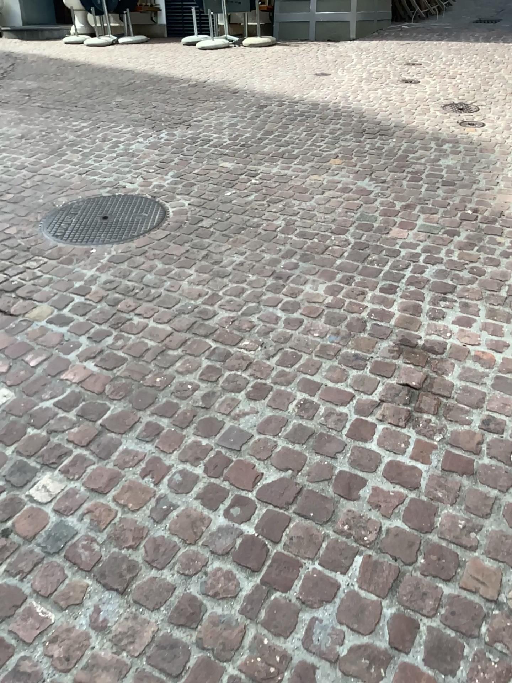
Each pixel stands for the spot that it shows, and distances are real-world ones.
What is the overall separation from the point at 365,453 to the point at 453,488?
0.89 ft

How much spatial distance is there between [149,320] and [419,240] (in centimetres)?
145

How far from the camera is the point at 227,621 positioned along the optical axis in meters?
1.36

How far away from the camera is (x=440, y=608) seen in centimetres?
138

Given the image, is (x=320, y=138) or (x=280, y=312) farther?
(x=320, y=138)

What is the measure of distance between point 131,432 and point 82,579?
519 millimetres

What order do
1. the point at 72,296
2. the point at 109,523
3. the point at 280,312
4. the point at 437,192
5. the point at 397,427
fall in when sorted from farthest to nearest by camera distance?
the point at 437,192 → the point at 72,296 → the point at 280,312 → the point at 397,427 → the point at 109,523

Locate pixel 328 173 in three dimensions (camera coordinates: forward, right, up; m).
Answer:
(3.72, 0.48, 1.04)

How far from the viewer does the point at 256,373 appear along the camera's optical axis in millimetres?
2102

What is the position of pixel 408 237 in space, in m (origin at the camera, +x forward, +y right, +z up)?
(2.96, 0.79, 0.50)

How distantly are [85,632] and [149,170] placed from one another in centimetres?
314

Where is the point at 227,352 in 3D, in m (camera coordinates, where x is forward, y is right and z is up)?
(2.21, -0.11, -0.07)

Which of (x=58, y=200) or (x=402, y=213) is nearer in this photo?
(x=402, y=213)

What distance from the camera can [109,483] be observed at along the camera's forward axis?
1.71m

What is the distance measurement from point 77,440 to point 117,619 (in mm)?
643

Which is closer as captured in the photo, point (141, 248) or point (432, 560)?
point (432, 560)

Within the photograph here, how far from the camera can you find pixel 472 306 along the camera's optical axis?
240cm

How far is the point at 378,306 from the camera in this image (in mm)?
2438

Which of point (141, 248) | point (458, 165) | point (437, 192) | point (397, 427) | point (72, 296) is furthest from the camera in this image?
point (458, 165)

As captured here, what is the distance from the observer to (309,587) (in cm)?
143

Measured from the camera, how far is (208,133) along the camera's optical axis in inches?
179

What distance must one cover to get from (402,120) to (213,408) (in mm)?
3600

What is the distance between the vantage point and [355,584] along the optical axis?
1.43 metres
